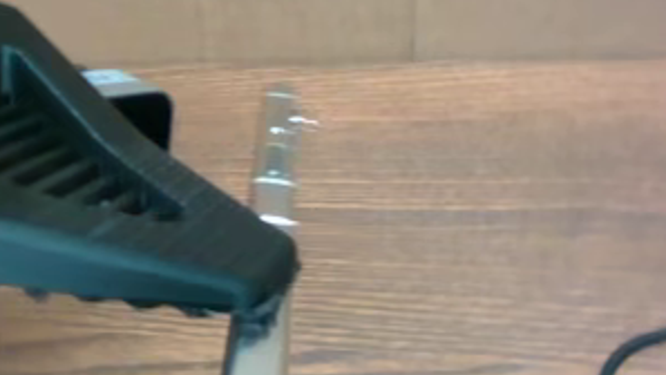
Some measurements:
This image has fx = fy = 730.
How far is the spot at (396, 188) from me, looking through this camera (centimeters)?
40.4 cm.
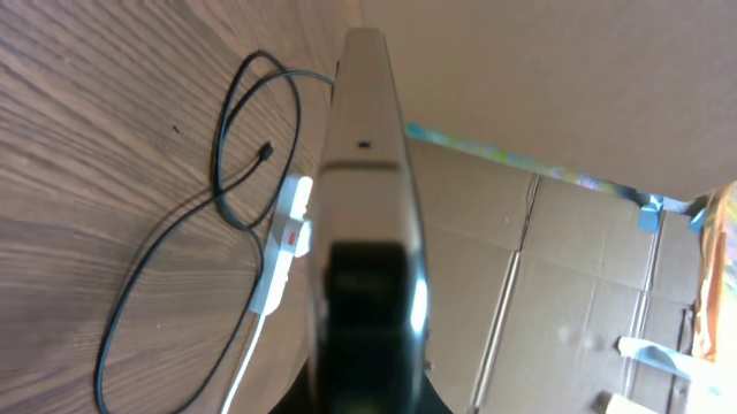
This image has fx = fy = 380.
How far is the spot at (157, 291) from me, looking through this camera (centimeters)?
32.2 cm.
